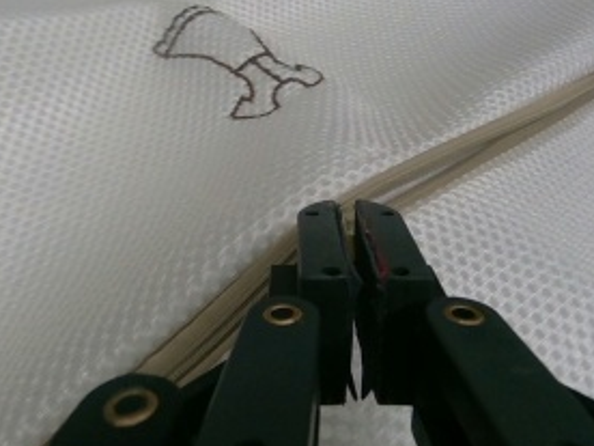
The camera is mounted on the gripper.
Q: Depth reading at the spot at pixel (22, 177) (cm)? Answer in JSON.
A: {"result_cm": 16.6}
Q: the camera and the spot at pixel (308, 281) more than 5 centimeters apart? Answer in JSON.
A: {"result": true}
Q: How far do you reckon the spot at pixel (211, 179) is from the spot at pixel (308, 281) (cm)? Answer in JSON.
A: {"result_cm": 10.4}
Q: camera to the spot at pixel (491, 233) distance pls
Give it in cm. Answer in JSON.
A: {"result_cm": 16.3}
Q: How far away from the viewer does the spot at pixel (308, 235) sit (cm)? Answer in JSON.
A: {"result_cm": 9.5}
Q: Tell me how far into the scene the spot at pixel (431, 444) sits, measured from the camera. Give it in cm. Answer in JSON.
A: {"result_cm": 7.0}
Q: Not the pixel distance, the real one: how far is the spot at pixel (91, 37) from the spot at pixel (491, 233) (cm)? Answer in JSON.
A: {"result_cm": 17.9}
